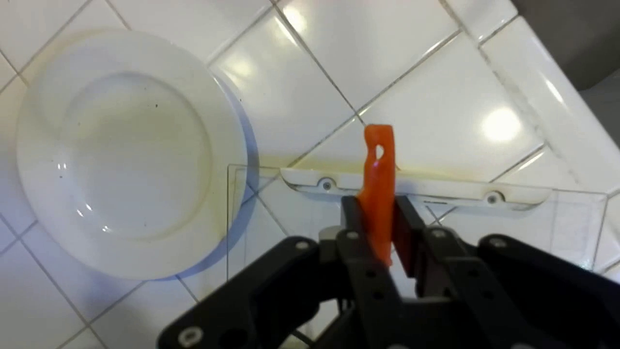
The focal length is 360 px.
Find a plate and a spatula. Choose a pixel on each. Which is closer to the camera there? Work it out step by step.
Plate: at (136, 159), depth ≈ 31.7 cm
Spatula: at (381, 167), depth ≈ 15.9 cm
Comparison: 15.9 < 31.7
Closer: spatula
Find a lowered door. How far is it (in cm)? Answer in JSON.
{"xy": [488, 226], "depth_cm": 29.4}
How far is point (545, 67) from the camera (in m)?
0.27
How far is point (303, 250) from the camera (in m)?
0.12
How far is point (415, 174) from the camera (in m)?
0.30
